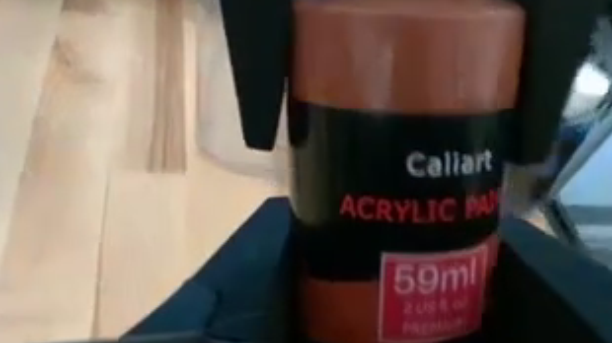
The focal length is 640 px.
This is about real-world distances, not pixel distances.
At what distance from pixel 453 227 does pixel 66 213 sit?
0.296m

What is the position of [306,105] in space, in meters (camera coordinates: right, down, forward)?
(0.000, -0.008, 0.079)

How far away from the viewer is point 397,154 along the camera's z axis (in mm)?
75

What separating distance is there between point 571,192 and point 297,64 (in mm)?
1825

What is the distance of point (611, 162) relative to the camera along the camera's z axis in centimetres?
188.3

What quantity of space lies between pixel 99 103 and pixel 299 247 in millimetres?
342

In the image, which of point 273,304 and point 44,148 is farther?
point 44,148

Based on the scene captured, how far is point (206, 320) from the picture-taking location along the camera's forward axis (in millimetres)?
67

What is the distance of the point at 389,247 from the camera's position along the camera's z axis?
0.257ft

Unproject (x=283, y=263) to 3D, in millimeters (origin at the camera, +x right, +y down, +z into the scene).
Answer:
(-3, 12, 83)

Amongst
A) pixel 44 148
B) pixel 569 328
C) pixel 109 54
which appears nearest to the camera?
pixel 569 328

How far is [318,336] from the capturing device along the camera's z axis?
85 millimetres

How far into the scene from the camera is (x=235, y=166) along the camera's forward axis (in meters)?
0.387

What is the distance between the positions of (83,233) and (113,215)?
1.8 centimetres

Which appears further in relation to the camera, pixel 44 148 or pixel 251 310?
pixel 44 148

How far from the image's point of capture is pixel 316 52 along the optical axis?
2.98 inches

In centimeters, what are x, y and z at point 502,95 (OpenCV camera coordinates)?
(2.4, -0.9, 7.7)

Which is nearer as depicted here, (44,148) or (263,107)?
(263,107)

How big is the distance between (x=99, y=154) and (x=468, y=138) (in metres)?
0.326

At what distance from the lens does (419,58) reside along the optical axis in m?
0.071

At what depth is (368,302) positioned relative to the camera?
0.266ft

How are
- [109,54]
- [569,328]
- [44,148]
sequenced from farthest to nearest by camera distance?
1. [109,54]
2. [44,148]
3. [569,328]

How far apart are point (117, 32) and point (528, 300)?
16.73 inches
